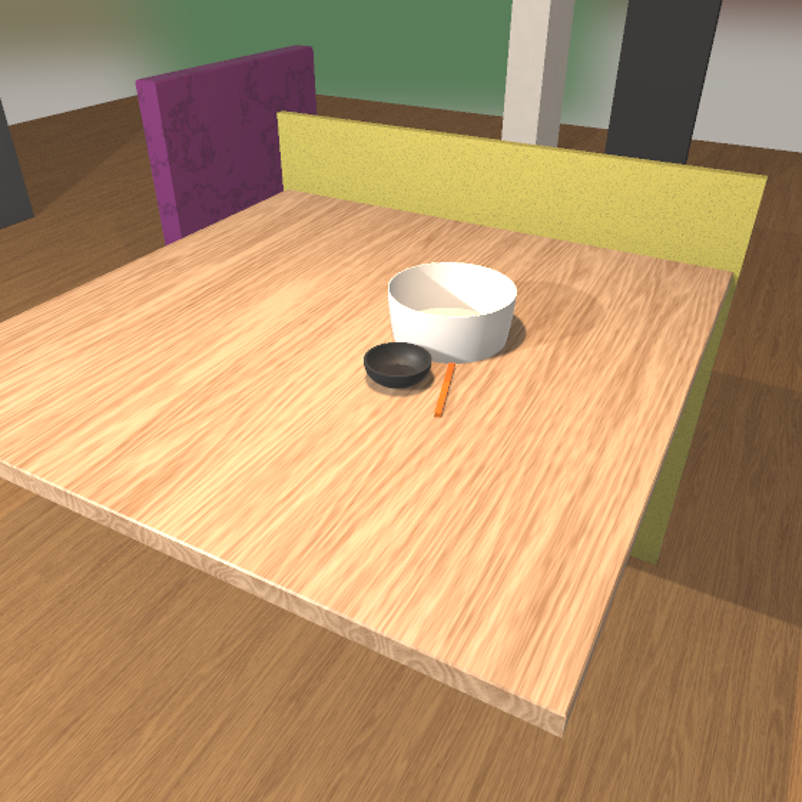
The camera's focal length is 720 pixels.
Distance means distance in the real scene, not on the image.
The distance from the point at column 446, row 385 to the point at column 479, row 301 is 22.3 cm.
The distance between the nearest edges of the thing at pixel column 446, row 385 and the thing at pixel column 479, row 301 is 0.7 cm.
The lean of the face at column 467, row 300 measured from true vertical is 8°.
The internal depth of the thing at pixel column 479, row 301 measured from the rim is 7.0 cm.
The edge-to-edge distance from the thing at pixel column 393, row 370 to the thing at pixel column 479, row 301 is 1.2 cm.
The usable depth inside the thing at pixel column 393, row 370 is 2.5 cm.
